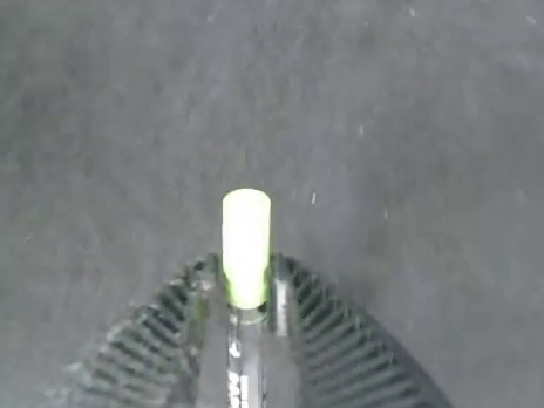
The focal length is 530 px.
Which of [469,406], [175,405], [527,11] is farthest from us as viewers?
[469,406]

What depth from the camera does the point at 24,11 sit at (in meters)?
0.157

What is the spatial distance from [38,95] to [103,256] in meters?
0.059

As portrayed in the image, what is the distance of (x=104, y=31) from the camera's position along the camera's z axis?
16.0 centimetres

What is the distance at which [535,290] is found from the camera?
7.70 inches

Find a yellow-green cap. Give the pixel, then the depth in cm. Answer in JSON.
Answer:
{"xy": [245, 235], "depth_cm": 12.3}

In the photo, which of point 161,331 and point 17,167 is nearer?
point 161,331

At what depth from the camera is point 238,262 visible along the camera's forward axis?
0.126m

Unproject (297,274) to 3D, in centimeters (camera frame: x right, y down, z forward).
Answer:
(0.6, 1.7, 12.3)

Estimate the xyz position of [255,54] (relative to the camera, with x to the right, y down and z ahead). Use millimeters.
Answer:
(-5, -46, 162)

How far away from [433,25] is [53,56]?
0.115 metres

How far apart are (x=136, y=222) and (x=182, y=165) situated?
0.027 m

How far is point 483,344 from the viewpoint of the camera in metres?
0.206

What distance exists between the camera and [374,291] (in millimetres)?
197

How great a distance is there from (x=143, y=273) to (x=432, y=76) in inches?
4.73

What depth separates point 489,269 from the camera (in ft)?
0.632

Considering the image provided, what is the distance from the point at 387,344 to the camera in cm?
9.9

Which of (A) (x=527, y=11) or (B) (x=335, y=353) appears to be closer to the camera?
(B) (x=335, y=353)
